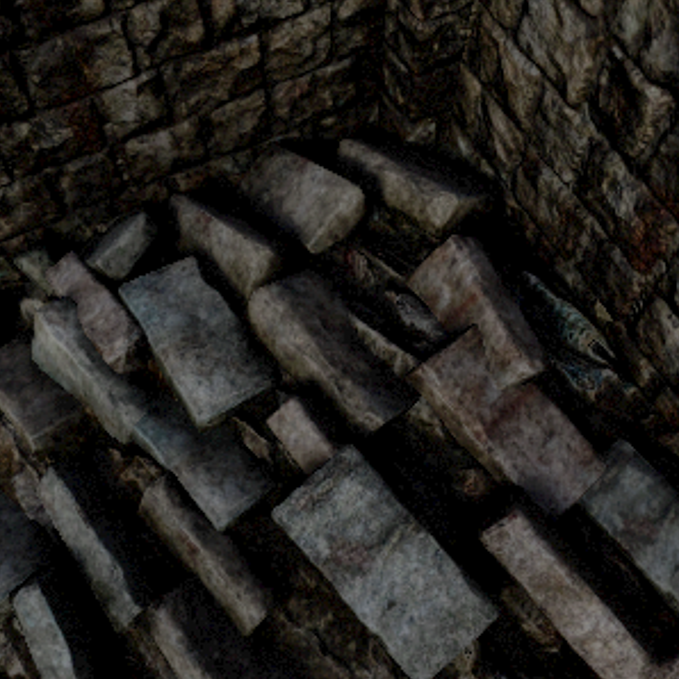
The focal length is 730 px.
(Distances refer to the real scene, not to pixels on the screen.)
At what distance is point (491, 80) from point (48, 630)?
3.57 meters

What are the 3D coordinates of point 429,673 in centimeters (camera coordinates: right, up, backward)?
(33, -137, -323)

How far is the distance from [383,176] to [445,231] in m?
0.51

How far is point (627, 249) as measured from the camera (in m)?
3.65

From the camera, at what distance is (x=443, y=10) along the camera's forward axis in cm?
391

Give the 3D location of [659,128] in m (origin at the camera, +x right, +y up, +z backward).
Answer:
(1.23, 0.85, -3.15)

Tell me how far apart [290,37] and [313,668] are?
3224mm

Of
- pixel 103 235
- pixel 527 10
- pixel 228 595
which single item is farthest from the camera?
pixel 103 235

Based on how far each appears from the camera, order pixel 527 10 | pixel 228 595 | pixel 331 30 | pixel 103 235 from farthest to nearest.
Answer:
pixel 103 235 > pixel 331 30 > pixel 527 10 > pixel 228 595

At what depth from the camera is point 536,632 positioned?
352 centimetres

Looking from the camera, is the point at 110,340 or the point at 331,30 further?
the point at 331,30

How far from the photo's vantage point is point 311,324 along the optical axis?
145 inches

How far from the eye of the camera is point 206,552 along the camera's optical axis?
3.29 m

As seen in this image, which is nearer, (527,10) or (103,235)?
(527,10)

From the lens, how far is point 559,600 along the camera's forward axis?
335 centimetres

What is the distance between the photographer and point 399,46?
4.22 m

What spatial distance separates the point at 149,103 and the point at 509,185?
2.10m

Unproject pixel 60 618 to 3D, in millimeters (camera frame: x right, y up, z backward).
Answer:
(-1275, -1264, -3200)

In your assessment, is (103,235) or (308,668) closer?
(308,668)

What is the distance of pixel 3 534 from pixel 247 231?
2091 millimetres

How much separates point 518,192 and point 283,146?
1410 millimetres

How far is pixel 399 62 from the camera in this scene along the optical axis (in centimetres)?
430

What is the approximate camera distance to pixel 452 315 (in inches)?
152
